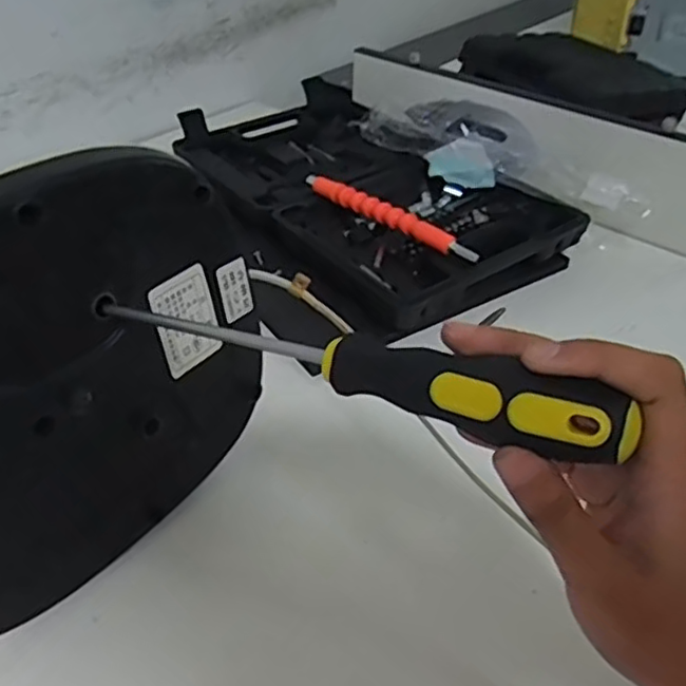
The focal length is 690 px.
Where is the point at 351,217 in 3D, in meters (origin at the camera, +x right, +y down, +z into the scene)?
(0.007, -0.103, 0.570)

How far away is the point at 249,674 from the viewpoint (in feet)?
1.021

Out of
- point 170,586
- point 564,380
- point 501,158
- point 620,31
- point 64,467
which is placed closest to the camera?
point 564,380

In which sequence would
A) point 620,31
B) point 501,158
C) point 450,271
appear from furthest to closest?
point 620,31 → point 501,158 → point 450,271

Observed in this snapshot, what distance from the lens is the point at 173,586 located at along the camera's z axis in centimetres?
34.2

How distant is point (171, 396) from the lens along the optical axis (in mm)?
346

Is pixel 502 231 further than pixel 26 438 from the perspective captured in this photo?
Yes

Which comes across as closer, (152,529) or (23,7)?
(152,529)

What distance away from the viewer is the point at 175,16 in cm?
71.9

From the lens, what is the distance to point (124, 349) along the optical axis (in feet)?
1.040

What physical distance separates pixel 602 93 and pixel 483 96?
13.2 cm

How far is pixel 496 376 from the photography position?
0.221 m

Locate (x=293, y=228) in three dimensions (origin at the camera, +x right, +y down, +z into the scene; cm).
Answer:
(-3.8, -8.9, 53.6)

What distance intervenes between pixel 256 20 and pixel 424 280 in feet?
1.523

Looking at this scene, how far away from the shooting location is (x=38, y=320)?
28.3 cm

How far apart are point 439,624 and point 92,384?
19.5cm

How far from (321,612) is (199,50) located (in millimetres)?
633

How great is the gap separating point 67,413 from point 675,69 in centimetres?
83.6

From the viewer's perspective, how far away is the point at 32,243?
0.892ft

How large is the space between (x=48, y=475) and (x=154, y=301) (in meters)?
0.091

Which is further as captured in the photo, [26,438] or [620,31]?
[620,31]

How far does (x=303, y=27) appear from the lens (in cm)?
86.7

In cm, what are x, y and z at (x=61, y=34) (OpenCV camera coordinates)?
(-26.3, -28.9, 64.8)
